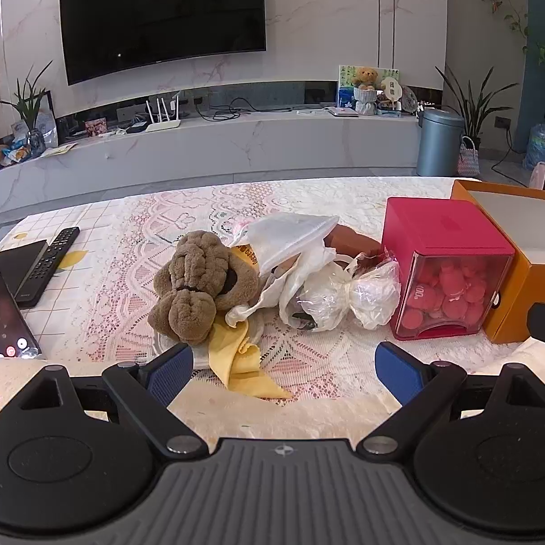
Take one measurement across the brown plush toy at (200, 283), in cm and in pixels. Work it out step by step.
Physical size ≈ 11.8 cm
Endpoints: (156, 331), (231, 251)
Size in the image = √((231 − 156)² + (331 − 251)²) = 110 px
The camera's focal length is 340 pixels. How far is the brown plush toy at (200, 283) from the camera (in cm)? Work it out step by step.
Distance from the camera = focal length × physical size / size in the image = 340 × 11.8 / 110 = 36.5 cm
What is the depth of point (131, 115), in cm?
173.4
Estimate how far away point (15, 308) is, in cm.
30.7
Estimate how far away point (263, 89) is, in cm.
179.1
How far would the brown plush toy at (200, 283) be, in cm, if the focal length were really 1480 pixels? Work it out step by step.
Distance from the camera = focal length × physical size / size in the image = 1480 × 11.8 / 110 = 158.8 cm
